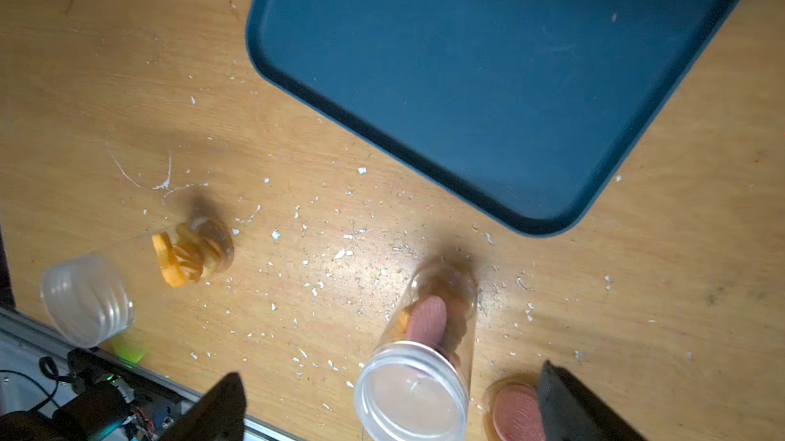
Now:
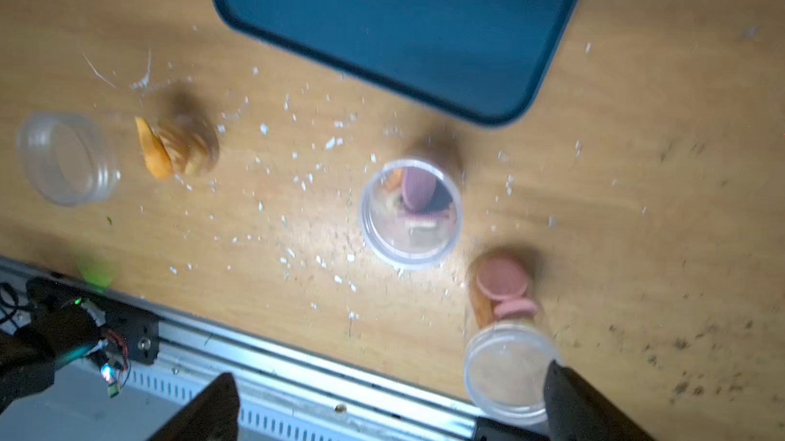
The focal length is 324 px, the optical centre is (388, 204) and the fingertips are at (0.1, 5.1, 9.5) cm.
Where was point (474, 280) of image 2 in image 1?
[490, 416]
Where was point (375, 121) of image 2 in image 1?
[385, 236]
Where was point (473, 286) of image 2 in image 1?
[489, 423]
